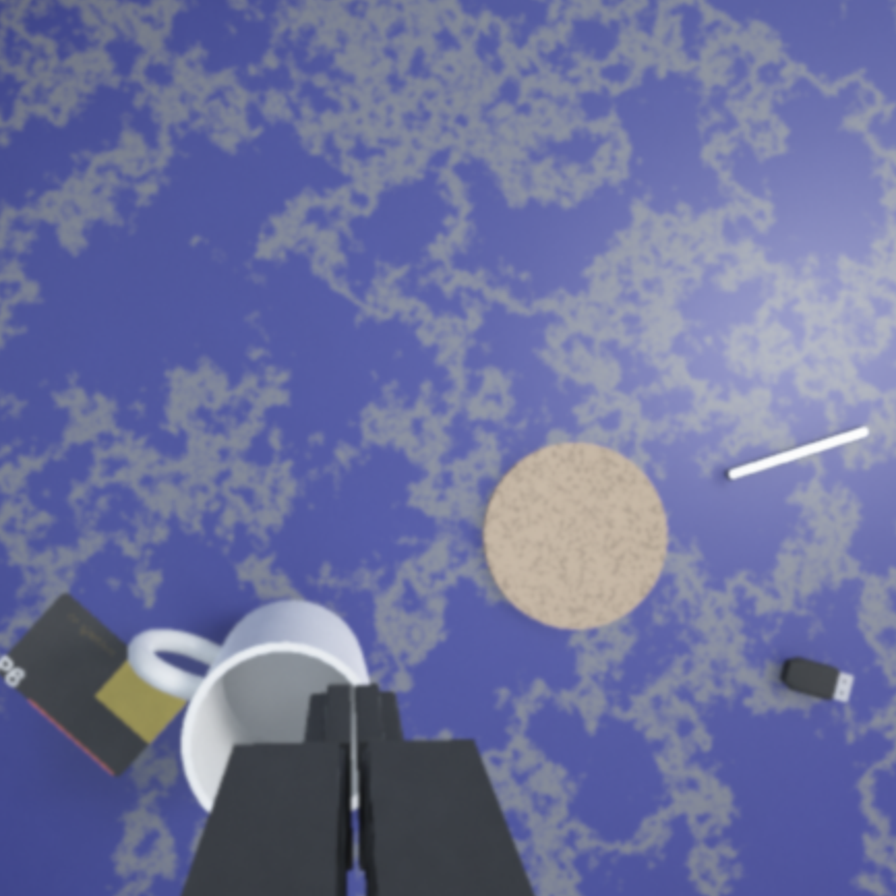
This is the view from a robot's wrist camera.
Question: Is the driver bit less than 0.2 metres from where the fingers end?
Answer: Nope.

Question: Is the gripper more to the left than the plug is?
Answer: Yep.

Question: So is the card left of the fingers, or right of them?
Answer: My answer: left.

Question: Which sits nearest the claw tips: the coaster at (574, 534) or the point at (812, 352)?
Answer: Closer one's the coaster.

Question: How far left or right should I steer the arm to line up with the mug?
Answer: 0.05 metres to the left to line up with the mug.

